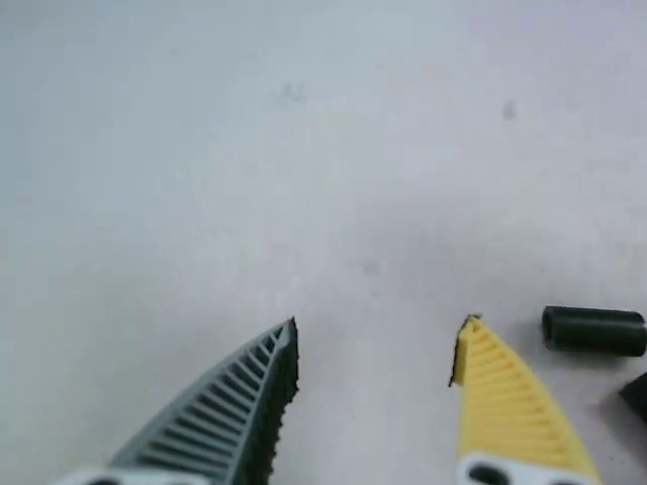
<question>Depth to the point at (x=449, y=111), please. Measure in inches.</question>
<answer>10.4 in</answer>
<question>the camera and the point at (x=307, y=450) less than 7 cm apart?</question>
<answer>no</answer>
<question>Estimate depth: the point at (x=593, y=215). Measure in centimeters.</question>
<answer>22.0 cm</answer>
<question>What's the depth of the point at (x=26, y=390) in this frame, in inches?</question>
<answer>7.8 in</answer>
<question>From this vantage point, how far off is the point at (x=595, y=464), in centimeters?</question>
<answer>16.5 cm</answer>
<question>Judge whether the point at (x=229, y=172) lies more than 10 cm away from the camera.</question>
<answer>yes</answer>
